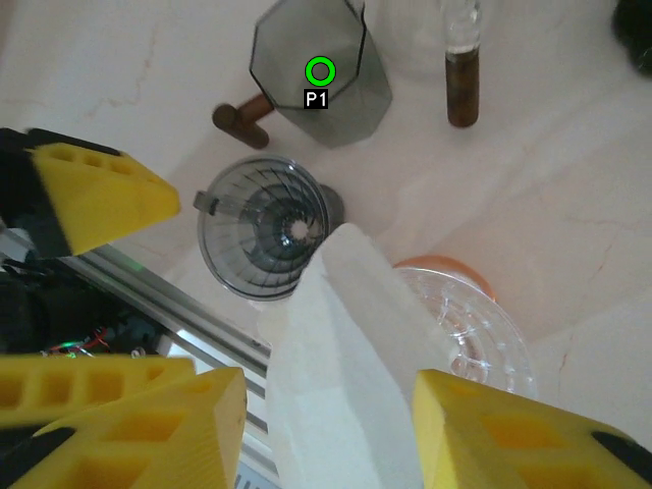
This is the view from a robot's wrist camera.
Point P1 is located 32.9 centimeters from the end effector's fingertips.
